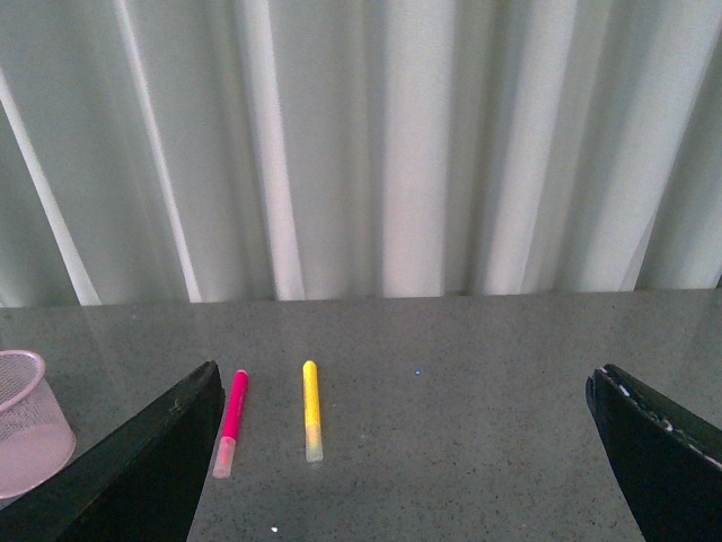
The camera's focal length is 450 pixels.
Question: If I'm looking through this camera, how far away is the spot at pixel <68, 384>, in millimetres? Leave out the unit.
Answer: 517

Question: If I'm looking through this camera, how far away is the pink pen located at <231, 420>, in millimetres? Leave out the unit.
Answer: 449

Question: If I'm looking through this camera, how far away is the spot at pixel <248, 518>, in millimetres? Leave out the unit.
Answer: 368

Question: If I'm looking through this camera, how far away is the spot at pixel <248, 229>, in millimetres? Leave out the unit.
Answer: 656

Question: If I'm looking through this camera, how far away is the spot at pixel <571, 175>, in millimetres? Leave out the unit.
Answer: 617

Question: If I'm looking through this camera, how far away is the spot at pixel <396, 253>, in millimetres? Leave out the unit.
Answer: 650

